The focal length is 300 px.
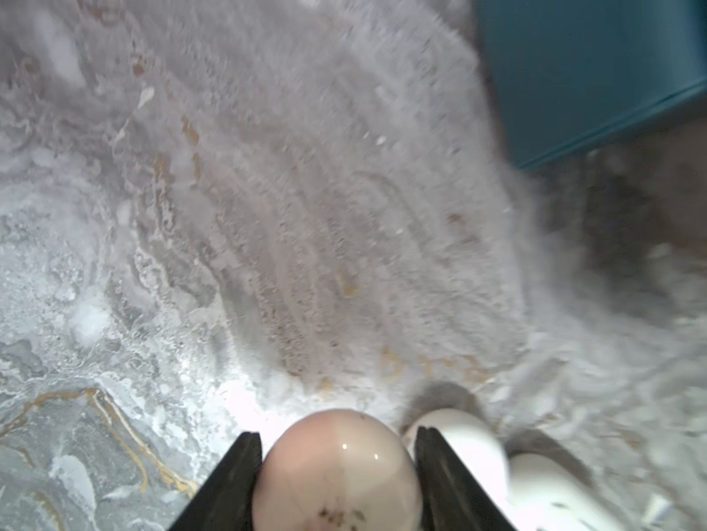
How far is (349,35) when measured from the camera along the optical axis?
0.143m

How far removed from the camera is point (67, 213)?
125 mm

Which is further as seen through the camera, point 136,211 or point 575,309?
point 575,309

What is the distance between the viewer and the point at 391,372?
14.6cm

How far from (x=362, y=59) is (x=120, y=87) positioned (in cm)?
11.0

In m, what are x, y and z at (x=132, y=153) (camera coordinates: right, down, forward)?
(-0.099, -0.047, 0.129)

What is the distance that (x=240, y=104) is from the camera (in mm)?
136

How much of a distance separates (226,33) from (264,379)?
150mm

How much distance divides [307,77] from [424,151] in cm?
6.5

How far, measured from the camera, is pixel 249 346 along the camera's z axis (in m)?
0.137

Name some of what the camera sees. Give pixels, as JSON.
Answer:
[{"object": "pale pink earphone case", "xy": [335, 474]}]

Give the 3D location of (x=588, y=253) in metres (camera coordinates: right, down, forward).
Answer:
(0.121, -0.005, 0.160)

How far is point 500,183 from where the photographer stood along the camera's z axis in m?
0.154

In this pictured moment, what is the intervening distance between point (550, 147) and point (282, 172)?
0.112 metres

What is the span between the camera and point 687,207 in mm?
167

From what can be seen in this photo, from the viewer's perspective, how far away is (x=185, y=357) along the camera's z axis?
0.435ft

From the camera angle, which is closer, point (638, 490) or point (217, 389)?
point (217, 389)

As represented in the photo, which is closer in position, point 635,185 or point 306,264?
point 306,264
